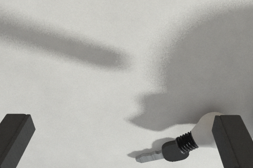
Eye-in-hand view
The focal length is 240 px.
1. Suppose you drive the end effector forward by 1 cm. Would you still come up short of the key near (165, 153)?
Yep
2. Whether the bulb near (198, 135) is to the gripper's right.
Yep
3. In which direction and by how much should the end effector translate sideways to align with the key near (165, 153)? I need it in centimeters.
Right: 2.8 cm
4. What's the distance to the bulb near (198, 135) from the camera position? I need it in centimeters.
About 14.6 cm
